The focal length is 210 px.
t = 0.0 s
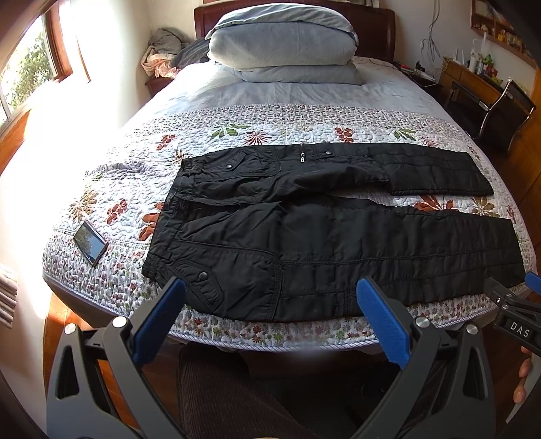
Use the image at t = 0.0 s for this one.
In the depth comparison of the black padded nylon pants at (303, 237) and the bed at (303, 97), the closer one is the black padded nylon pants.
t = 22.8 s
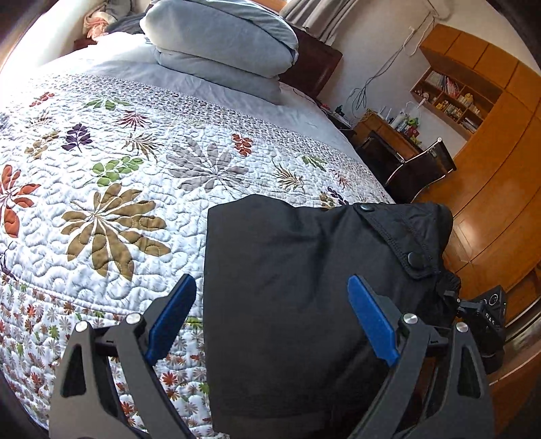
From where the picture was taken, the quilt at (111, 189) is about 22.4 cm away.
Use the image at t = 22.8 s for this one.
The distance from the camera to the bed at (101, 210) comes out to 19.5 cm.
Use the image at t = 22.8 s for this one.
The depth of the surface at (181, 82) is 60.9 cm.
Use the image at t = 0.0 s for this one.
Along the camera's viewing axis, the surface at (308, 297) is 31.6 cm out.
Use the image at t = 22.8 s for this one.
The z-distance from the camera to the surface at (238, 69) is 72.9 cm.
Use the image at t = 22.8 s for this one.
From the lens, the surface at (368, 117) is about 201.7 cm away.
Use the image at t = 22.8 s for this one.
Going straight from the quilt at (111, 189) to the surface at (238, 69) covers 81.2 cm.
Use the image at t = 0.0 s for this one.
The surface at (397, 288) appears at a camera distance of 30.7 cm.
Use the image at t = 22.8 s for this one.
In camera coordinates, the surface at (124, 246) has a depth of 18.9 cm.
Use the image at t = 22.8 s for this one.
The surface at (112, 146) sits 27.1 cm from the camera.
